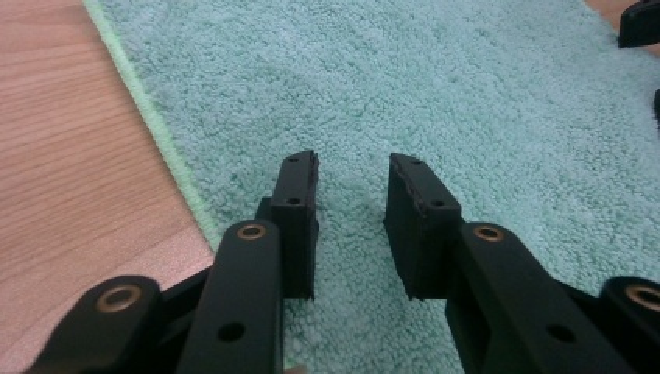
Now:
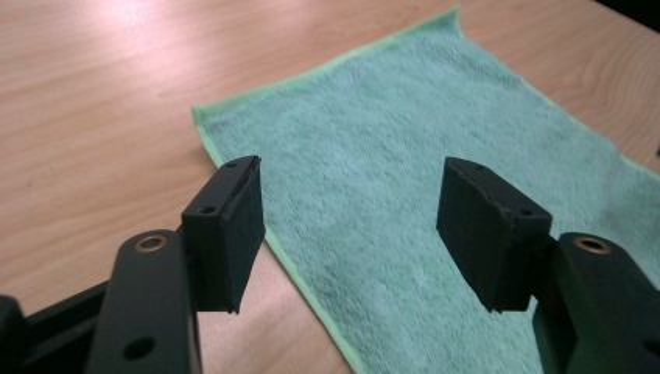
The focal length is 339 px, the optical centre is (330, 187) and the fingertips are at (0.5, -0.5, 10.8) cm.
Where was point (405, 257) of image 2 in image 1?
[358, 176]
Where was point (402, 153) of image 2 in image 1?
[377, 41]
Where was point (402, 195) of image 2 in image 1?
[368, 94]
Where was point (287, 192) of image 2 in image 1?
[198, 72]
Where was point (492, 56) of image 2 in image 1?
out of view
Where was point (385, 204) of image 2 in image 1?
[341, 103]
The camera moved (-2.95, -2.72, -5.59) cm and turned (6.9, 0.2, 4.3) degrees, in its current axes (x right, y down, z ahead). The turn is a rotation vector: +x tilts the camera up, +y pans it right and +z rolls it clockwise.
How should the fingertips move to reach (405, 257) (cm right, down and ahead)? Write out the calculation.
Same point in image 1: (358, 176)
Lens distortion: small
With the camera's turn undone = (358, 176) rotated by (-6.9, -0.2, -4.3) degrees = (358, 215)
Parallax in x = 358 − 405 = -47 px
Pixels from centre = 358 − 330 = 28 px
Depth = (focal length × move right − pixels from centre × move ahead) / parallax = (339 × (-2.95) − 28 × (-5.59)) / (-47) = (-1000.05 − (-156.52)) / (-47) = -843.53 / (-47) = 17.9 cm
Right of the camera = (x − centre x) × depth / focal length = (405 − 330) × 17.9 / 339 = 4.0 cm
Down from the camera = (y − centre y) × depth / focal length = (257 − 187) × 17.9 / 339 = 3.7 cm
Offset = (right, down, depth) − fingertips = (4.0, 3.7, 17.9) − (0.5, -0.5, 10.8) = (3.5, 4.2, 7.1) cm
Between the fingers? no
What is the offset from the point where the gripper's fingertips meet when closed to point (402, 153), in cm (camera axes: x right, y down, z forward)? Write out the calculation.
Same point in image 1: (377, 41)
Lens distortion: small
With the camera's turn undone = (377, 41) rotated by (-6.9, -0.2, -4.3) degrees = (365, 84)
Parallax in y = 84 − 153 = -69 px
Pixels from centre = 84 − 187 = -103 px
Depth = (focal length × move down − pixels from centre × move ahead) / parallax = (339 × (-2.72) − (-103) × (-5.59)) / (-69) = (-922.08 − 575.77) / (-69) = -1497.85 / (-69) = 21.7 cm
Right of the camera = (x − centre x) × depth / focal length = (402 − 330) × 21.7 / 339 = 4.6 cm
Down from the camera = (y − centre y) × depth / focal length = (153 − 187) × 21.7 / 339 = -2.2 cm
Offset = (right, down, depth) − fingertips = (4.6, -2.2, 21.7) − (0.5, -0.5, 10.8) = (4.1, -1.7, 10.9) cm
Between the fingers? no
